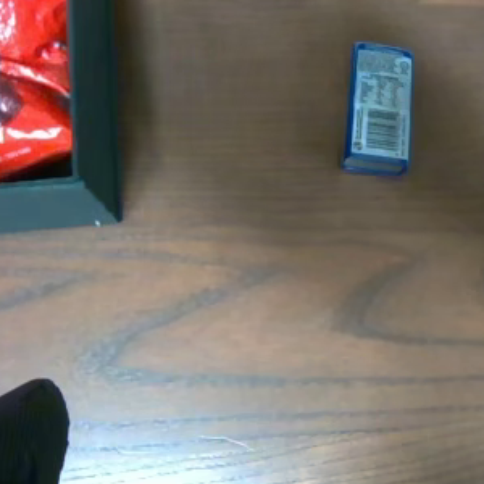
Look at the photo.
Q: Give me the width of the small blue box near <376, 155>, please.
A. 3.7cm B. 8.1cm
A: A
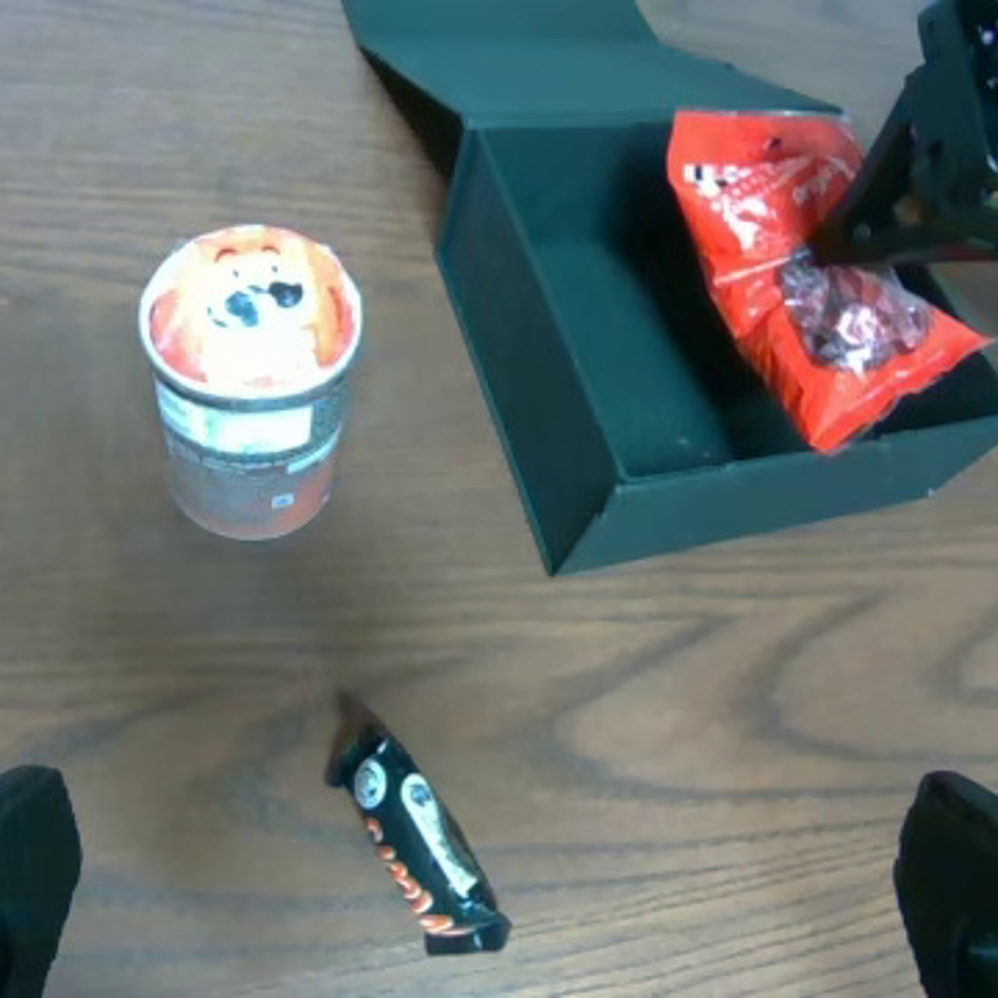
Q: Give me the width of the container near <248, 317>, please.
A. 5.9cm B. 12.3cm
A: A
